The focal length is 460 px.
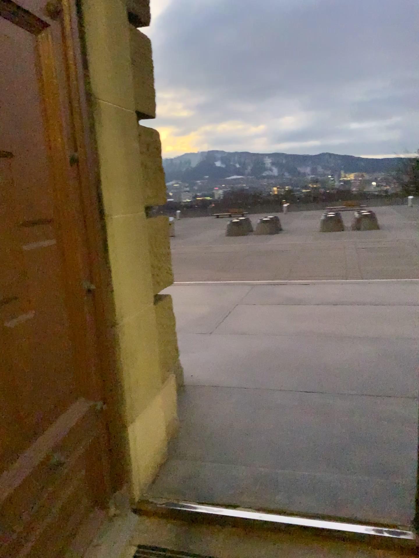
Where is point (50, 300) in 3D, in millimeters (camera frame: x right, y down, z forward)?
(-557, 98, 1630)

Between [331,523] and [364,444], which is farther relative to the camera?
[364,444]

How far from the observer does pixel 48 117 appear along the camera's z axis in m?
1.65

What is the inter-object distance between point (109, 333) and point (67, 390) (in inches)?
15.4

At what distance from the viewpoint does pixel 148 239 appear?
2.56 meters

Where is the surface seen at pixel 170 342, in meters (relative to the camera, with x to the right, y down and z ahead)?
(-0.24, 0.44, 2.96)

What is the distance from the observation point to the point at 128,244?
2.31 m

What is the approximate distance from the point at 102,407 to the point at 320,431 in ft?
5.06

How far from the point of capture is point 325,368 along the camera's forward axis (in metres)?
3.93

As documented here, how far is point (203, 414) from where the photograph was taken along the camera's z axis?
10.8 ft

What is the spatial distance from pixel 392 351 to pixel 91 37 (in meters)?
3.58

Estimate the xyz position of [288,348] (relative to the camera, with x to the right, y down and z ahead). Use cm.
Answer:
(76, 73, 445)

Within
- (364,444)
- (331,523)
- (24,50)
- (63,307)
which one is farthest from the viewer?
(364,444)

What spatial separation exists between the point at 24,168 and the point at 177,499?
176cm

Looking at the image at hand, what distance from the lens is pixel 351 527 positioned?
6.86 ft

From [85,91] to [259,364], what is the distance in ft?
9.44

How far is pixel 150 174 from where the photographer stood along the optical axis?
8.54 ft

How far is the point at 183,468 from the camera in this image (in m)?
2.62

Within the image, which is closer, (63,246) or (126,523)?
(63,246)

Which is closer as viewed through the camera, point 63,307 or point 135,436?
point 63,307

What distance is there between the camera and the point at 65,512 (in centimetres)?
167

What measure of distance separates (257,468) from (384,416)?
103cm

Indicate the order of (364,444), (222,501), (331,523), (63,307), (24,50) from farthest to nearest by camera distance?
1. (364,444)
2. (222,501)
3. (331,523)
4. (63,307)
5. (24,50)
